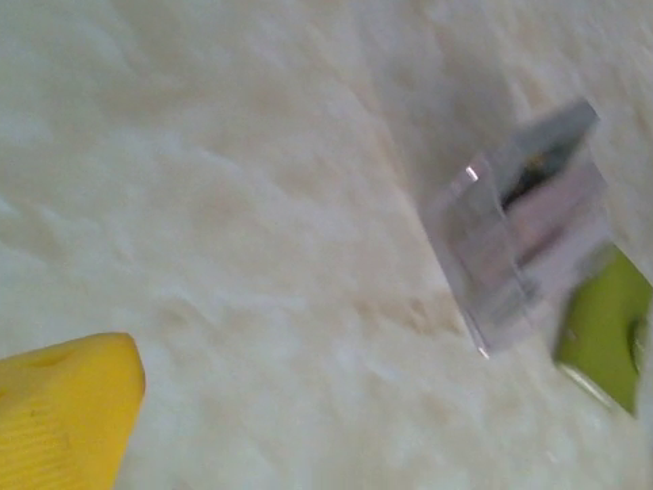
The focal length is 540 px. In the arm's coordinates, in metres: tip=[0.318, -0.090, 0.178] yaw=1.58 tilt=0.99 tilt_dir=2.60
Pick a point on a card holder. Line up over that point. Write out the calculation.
Card holder: pixel (499, 233)
Spot straight below the gripper: (150, 357)
Error right in the picture ≈ 0.152 m
Error up in the picture ≈ 0.064 m
Picture right, in the arm's axes = (cos(yaw), sin(yaw)) = (cos(1.58), sin(1.58)) = (-0.009, 1.000)
Picture up, in the arm's axes = (-sin(yaw), cos(yaw)) = (-1.000, -0.009)
Move = error right × picture right + error up × picture up = 0.152 × (-0.009, 1.000) + 0.064 × (-1.000, -0.009) = (-0.065, 0.151) m
New position = tip + move = (0.318, -0.090) + (-0.065, 0.151) = (0.253, 0.061) m
Distance to move = √((-0.065)² + 0.151²) = 0.164 m
Already lined up (within 0.02 m)? 0.164 ≥ 0.02, so no
